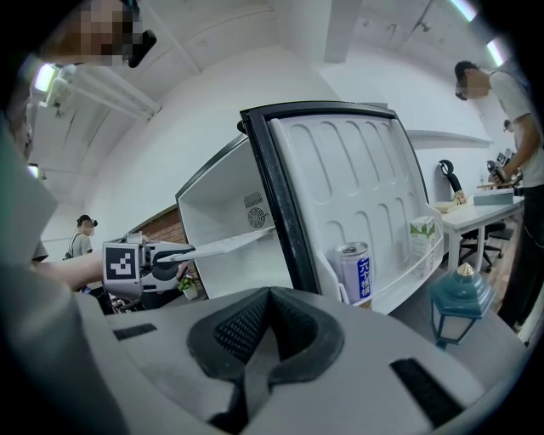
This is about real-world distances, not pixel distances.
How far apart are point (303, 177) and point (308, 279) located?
160 mm

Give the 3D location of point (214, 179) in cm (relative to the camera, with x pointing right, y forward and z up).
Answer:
(-17.2, 36.0, 12.7)

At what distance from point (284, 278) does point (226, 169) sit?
1.339ft

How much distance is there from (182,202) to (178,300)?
579 millimetres

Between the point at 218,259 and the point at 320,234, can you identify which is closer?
the point at 320,234

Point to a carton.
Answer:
[421,238]

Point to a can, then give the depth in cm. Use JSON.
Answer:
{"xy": [354, 273], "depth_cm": 14.3}

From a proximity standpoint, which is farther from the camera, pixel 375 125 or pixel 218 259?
pixel 218 259

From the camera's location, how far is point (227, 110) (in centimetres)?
89.3

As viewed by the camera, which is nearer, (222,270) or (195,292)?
(222,270)

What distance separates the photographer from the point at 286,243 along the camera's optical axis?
0.186 meters

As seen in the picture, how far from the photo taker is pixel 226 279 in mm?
499

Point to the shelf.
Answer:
(225, 245)

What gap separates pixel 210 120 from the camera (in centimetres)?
92.2

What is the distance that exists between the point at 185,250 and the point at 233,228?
1.129 feet

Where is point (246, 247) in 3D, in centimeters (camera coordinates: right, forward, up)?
(-11.0, 55.9, -11.6)

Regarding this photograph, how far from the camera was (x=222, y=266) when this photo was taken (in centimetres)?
50.3

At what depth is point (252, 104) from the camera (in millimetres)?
854

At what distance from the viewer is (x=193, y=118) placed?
947 millimetres

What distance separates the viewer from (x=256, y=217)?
1.654ft
